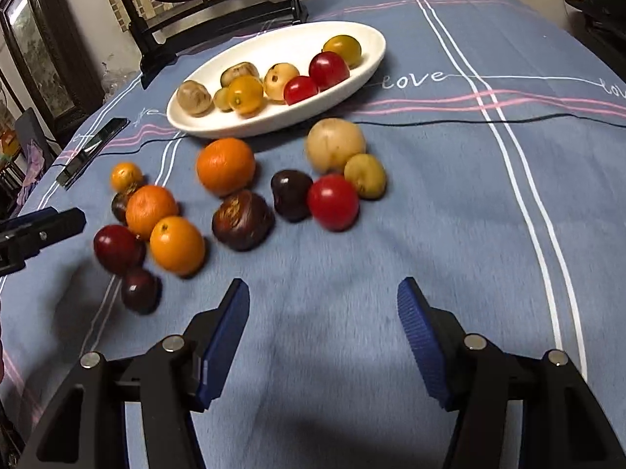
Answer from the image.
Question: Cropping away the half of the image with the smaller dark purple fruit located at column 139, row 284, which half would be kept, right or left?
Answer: right

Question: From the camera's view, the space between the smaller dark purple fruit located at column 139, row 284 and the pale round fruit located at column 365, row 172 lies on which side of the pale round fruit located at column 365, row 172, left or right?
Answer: left

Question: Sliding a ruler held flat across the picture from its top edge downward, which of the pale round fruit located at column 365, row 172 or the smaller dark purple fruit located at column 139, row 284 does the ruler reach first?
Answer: the pale round fruit

